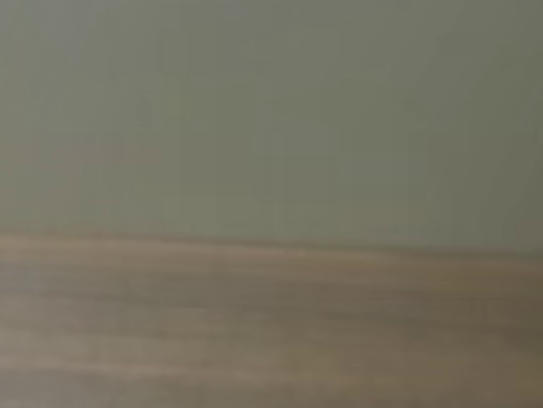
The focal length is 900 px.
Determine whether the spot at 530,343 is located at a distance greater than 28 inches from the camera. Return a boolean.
false
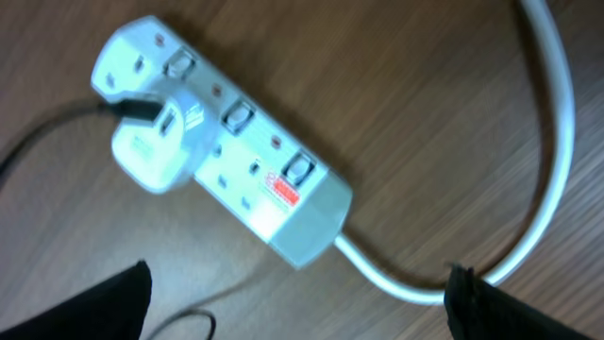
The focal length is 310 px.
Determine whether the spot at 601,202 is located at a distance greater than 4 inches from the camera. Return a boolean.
true
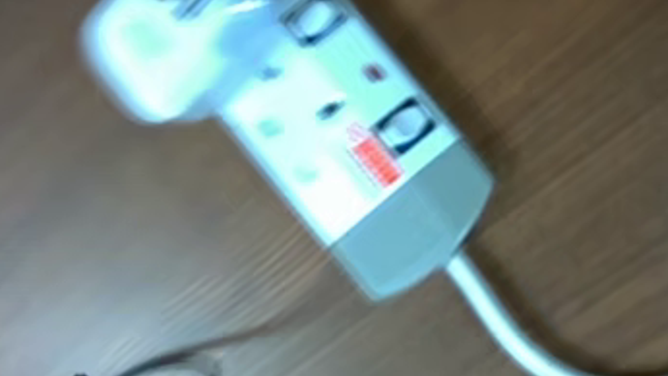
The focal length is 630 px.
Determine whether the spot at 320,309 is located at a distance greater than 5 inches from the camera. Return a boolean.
true
